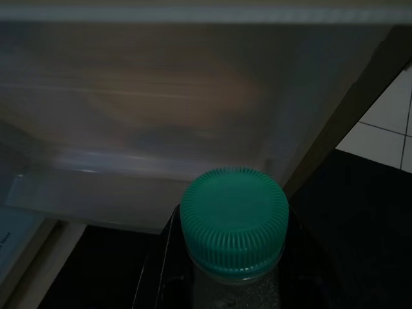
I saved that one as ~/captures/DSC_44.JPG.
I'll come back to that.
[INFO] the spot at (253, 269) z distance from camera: 0.065 meters.
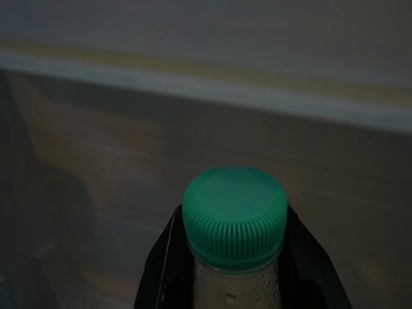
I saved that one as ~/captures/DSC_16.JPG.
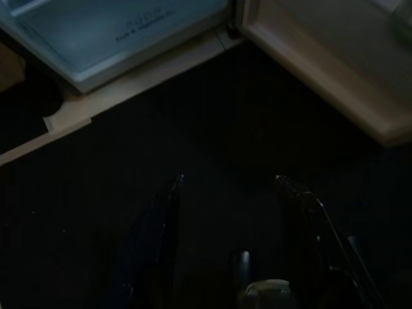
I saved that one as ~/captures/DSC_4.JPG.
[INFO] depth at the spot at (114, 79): 0.515 meters.
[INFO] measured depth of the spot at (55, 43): 0.386 meters.
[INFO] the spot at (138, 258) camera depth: 0.066 meters.
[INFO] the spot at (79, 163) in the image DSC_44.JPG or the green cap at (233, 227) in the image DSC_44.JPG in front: The green cap at (233, 227) in the image DSC_44.JPG.
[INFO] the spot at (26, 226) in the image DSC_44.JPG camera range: 0.425 meters.
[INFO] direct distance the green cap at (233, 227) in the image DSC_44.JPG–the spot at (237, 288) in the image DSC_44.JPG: 0.020 meters.
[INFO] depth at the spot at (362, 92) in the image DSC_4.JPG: 0.419 meters.
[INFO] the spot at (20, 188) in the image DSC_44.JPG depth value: 0.330 meters.
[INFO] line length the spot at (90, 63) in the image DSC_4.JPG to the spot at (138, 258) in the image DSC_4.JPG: 0.470 meters.
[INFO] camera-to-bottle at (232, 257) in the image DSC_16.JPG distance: 0.062 meters.
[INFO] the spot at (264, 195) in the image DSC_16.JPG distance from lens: 0.070 meters.
